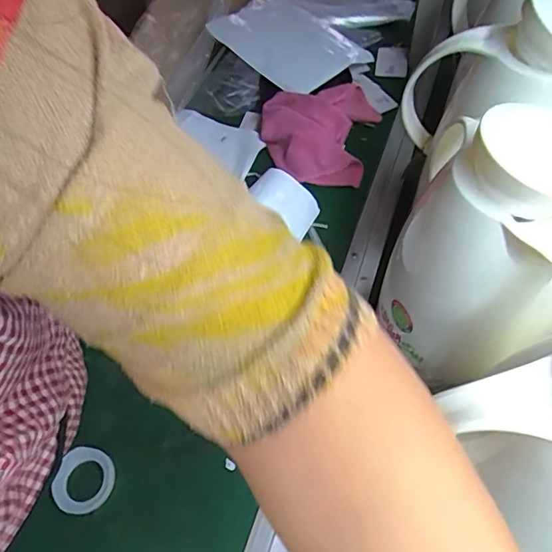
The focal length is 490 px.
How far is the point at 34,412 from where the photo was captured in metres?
0.33

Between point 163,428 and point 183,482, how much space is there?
0.185 feet

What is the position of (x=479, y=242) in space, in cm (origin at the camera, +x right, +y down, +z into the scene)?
(14.9, -2.5, 35.7)

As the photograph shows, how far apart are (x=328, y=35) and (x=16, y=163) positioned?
0.77 m

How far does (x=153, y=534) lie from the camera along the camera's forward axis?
0.44m

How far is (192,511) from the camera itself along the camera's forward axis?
0.45 metres

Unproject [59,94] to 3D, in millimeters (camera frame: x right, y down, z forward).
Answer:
(-72, -60, 161)

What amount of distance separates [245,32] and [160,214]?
0.80 m

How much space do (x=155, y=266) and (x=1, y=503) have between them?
0.28m

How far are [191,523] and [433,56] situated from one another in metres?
0.51

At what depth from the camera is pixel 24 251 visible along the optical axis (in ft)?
0.55

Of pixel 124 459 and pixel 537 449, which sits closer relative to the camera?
pixel 537 449

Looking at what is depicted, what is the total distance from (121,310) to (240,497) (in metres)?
0.33

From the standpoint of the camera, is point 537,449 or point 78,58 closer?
point 78,58

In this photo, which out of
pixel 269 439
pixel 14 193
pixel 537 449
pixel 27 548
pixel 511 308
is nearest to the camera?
pixel 14 193

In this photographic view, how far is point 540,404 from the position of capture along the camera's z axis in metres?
0.26

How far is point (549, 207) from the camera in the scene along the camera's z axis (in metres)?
0.31

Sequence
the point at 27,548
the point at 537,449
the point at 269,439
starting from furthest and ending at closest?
the point at 27,548
the point at 537,449
the point at 269,439

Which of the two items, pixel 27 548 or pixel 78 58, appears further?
pixel 27 548

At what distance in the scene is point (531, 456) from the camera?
261 mm

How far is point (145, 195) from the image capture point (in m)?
0.17

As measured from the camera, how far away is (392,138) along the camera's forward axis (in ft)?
1.86

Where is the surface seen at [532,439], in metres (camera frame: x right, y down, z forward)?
(0.133, 0.085, 0.252)
